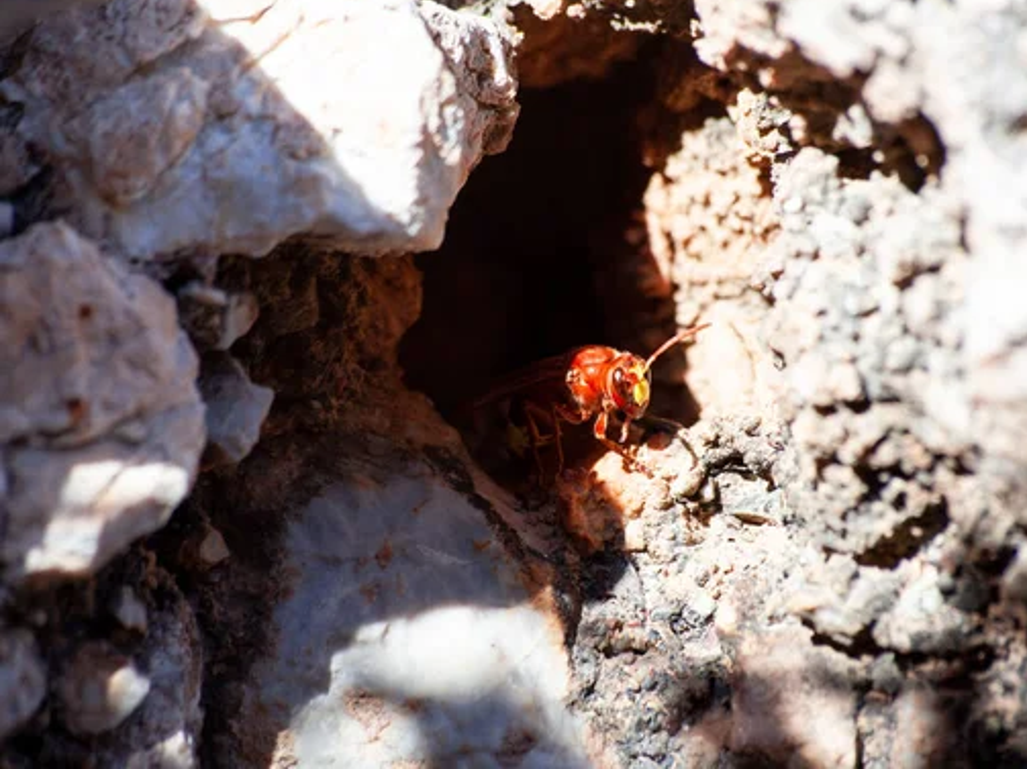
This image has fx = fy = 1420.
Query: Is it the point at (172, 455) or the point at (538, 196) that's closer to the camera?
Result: the point at (172, 455)
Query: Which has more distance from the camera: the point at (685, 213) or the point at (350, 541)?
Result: the point at (685, 213)
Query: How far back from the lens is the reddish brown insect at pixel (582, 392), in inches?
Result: 7.9in
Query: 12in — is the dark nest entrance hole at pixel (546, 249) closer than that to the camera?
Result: yes
